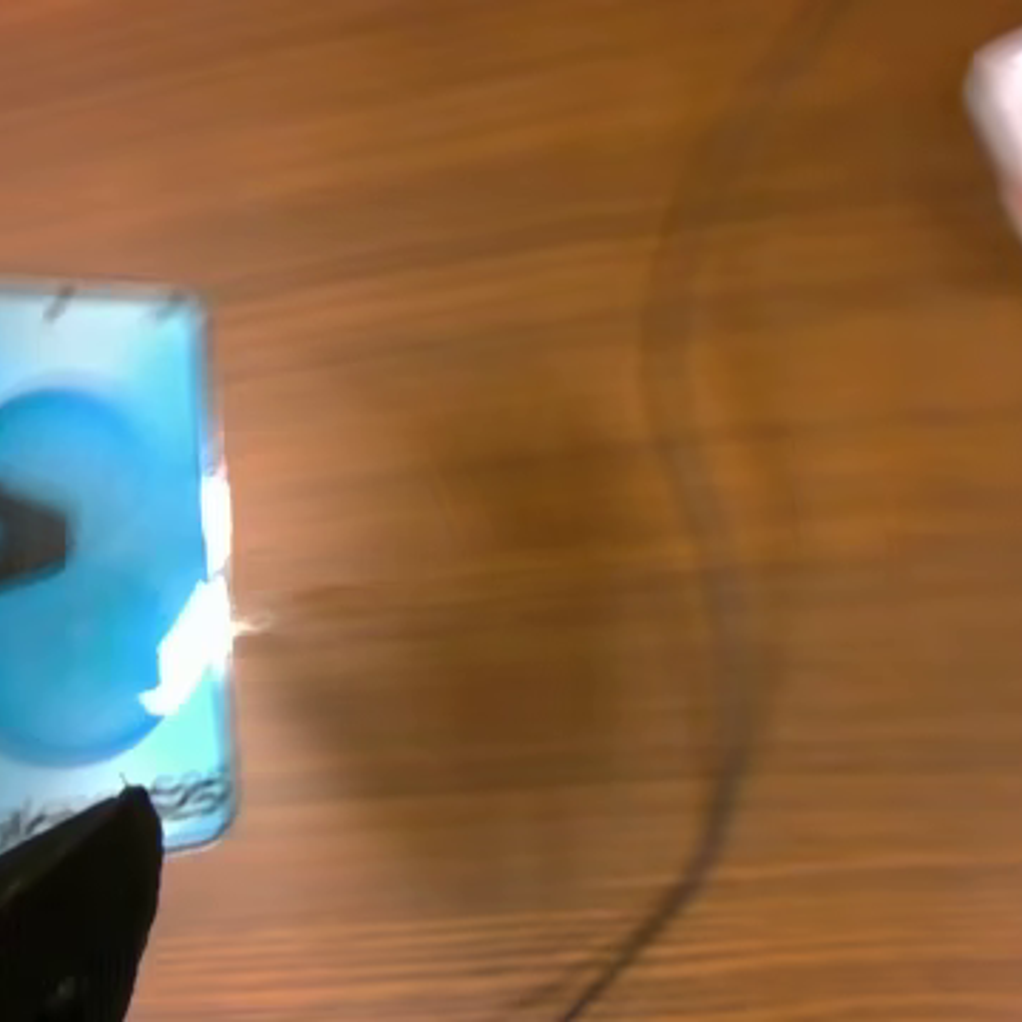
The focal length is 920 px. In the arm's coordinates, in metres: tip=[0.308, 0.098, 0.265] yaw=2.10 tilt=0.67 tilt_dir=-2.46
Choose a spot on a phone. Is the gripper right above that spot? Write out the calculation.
Phone: at (72, 668)
Where the gripper would land: (690, 758)
Gap right in the image ≈ -0.139 m
Gap up in the image ≈ 0.023 m
Image right, in the arm's axes = (cos(yaw), sin(yaw)) = (cos(2.10), sin(2.10)) = (-0.505, 0.863)
Image up, in the arm's axes = (-sin(yaw), cos(yaw)) = (-0.863, -0.505)
Move = gap right * image right + gap up * image up = -0.139 * (-0.505, 0.863) + 0.023 * (-0.863, -0.505) = (0.050, -0.132) m
Target = tip + move = (0.308, 0.098) + (0.050, -0.132) = (0.358, -0.034) m
Distance to move = sqrt(0.050^2 + (-0.132)^2) = 0.141 m
Lined up (within 0.02 m)? 0.141 >= 0.02, so no
